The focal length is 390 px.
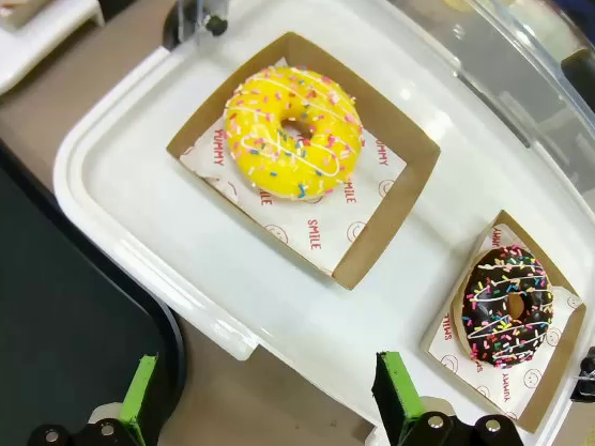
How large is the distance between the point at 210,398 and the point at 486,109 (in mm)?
327

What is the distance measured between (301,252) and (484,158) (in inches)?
7.49

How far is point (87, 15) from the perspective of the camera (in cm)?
24.3

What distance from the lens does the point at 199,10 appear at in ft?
0.713

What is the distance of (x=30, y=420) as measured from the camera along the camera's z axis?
0.641 ft

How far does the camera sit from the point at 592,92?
0.096 metres

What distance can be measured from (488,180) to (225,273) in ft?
0.770

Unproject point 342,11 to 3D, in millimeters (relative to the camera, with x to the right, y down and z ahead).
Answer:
(41, -193, 316)

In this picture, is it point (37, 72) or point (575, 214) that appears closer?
point (37, 72)

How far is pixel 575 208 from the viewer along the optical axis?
32.2cm

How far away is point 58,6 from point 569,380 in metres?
0.549

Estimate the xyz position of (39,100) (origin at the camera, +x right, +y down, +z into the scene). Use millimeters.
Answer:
(-198, -97, 242)

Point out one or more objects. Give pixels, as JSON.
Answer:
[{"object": "yellow donut", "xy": [294, 135]}]

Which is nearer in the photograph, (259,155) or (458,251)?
(259,155)

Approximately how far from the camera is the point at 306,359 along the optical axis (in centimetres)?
24.4

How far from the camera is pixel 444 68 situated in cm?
31.5

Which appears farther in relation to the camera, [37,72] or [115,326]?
[37,72]

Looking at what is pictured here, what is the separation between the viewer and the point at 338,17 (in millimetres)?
313
